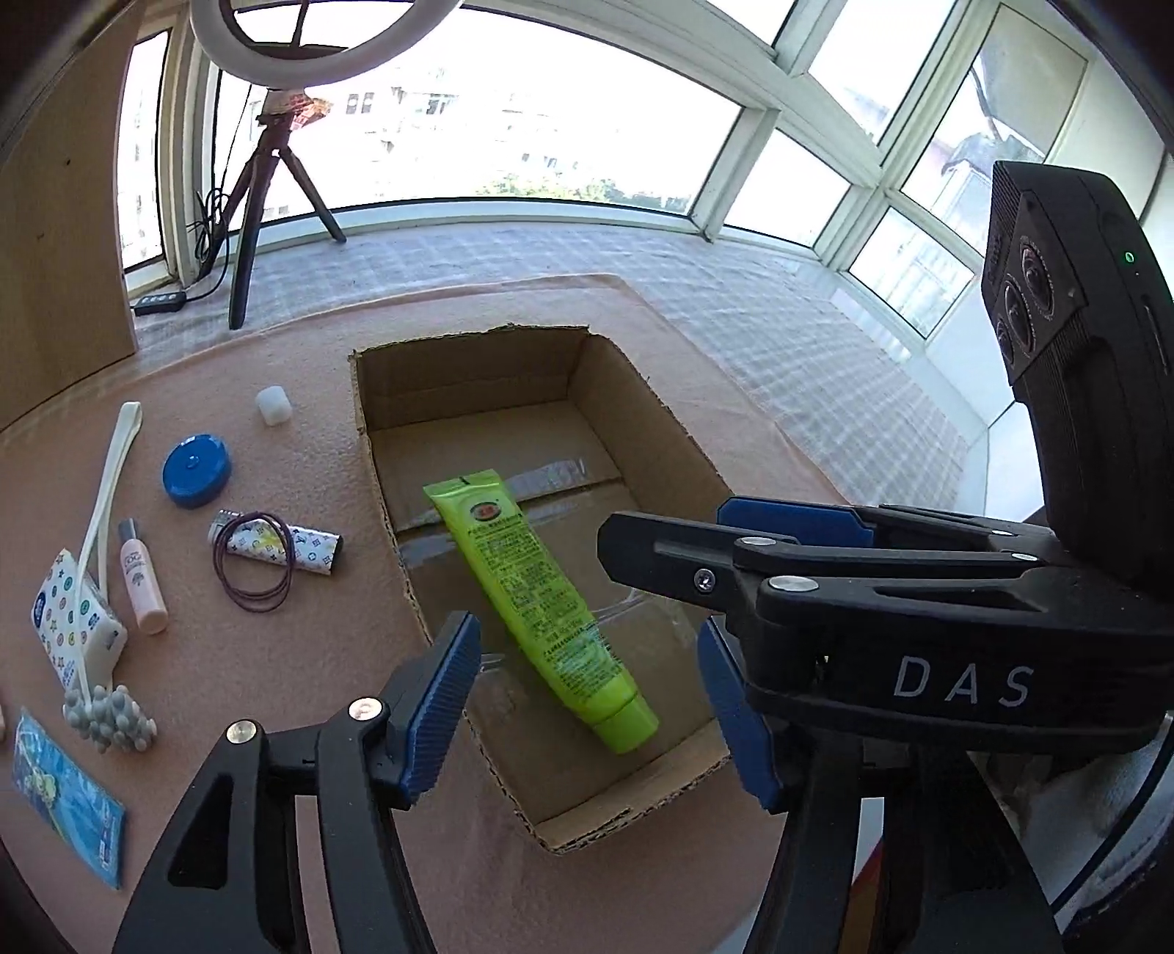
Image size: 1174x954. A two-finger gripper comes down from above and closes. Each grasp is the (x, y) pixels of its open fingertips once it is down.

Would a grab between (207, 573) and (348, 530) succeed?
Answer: No

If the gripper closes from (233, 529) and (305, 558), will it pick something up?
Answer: No

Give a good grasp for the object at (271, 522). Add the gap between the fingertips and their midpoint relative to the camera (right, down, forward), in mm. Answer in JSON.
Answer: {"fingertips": [[260, 578], [284, 512]], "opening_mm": 43, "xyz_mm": [-172, 24, 201]}

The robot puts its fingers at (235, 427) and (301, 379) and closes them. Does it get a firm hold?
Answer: Yes

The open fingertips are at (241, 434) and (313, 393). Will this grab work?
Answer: Yes

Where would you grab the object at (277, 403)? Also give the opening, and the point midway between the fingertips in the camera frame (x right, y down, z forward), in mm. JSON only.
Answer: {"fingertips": [[249, 421], [300, 396]], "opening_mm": 43, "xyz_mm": [-216, -63, 251]}

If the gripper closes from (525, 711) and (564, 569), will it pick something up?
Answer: Yes

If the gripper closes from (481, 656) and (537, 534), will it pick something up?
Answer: Yes

